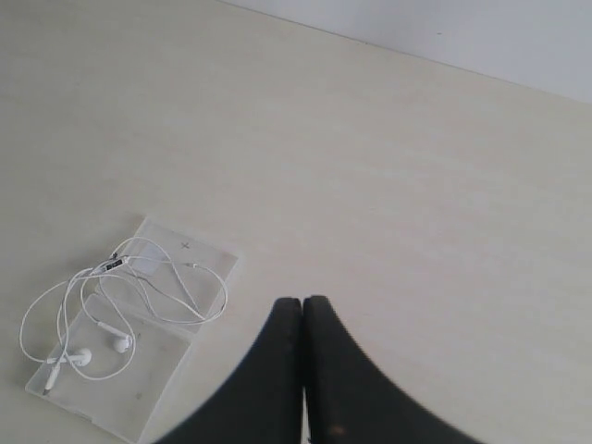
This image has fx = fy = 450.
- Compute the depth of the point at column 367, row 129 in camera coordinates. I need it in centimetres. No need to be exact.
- 57 cm
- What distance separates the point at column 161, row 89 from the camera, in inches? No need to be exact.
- 24 in
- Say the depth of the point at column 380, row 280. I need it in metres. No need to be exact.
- 0.46 m
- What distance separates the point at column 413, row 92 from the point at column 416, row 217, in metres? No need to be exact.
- 0.20 m
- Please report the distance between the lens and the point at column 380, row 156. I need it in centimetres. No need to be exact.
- 55 cm
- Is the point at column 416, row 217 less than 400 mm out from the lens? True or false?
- false
